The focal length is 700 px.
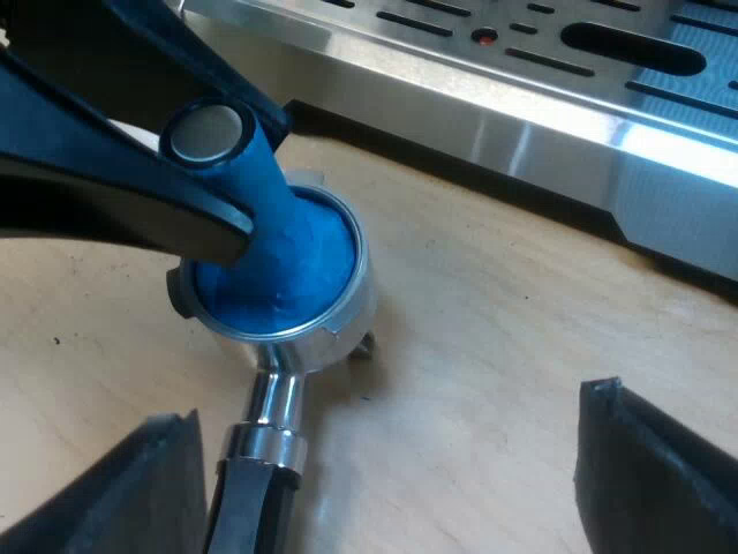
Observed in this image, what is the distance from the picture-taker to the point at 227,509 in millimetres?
199

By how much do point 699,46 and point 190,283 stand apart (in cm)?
21.0

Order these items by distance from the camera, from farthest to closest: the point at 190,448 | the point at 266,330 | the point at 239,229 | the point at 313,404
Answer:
the point at 313,404
the point at 266,330
the point at 239,229
the point at 190,448

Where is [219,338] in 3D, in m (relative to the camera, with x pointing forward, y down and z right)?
(0.203, 0.014, -0.046)

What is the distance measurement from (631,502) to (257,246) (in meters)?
0.119

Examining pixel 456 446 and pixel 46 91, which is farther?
pixel 456 446

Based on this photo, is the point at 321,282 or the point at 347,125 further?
the point at 347,125

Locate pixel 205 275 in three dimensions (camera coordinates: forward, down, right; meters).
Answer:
(0.203, -0.004, -0.050)

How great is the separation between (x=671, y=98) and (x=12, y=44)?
8.36 inches

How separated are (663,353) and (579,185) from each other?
69 mm

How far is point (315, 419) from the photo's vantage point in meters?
0.255

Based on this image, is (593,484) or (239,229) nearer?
(593,484)

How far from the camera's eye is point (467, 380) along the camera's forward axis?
258 mm

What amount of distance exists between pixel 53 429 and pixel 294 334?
12.2cm

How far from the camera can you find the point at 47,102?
15.4 centimetres

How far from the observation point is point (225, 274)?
198 mm

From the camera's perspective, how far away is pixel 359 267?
0.684ft

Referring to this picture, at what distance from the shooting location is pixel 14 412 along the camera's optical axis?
10.57 inches

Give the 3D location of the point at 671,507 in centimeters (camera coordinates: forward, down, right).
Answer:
(8.4, 2.6, 3.4)

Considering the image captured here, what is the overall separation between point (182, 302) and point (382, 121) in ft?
0.459

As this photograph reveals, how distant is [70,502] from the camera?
78 millimetres

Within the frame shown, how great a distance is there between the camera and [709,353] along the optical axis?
0.840 feet

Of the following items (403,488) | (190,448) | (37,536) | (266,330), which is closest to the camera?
(37,536)
